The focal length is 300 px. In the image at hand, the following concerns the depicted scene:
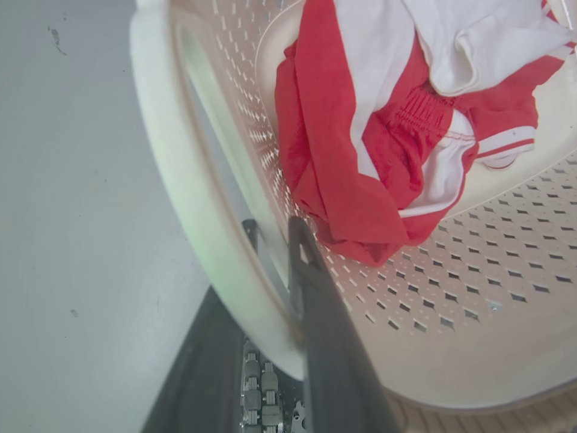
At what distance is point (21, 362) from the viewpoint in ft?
1.537

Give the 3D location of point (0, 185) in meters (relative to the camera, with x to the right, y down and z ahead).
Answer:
(-0.430, -0.046, 0.413)

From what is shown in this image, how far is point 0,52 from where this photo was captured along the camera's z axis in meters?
0.375

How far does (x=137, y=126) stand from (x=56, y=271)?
10.38 inches

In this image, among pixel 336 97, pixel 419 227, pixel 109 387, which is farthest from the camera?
pixel 109 387

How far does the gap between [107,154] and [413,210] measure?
418 mm

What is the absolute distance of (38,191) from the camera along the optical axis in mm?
420

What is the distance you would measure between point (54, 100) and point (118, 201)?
16.7 cm

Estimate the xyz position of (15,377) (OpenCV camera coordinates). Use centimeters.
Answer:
(-46.4, 27.6, 47.1)

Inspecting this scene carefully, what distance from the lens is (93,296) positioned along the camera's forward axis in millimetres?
461

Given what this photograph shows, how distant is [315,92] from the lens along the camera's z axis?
177 millimetres

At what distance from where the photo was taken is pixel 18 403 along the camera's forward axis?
0.464m

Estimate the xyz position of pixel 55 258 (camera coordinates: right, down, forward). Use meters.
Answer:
(-0.363, 0.067, 0.443)

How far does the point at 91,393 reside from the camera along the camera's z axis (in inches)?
19.15

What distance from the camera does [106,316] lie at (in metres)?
0.469

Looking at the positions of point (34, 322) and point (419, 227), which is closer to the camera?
point (419, 227)

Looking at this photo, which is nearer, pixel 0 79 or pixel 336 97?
pixel 336 97

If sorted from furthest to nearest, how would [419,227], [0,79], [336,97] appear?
[0,79]
[419,227]
[336,97]

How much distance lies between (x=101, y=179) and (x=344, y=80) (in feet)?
1.309

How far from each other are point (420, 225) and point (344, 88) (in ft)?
0.379

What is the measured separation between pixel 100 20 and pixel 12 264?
1.282 feet

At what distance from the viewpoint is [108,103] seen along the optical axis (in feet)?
1.328

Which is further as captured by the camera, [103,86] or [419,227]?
[103,86]
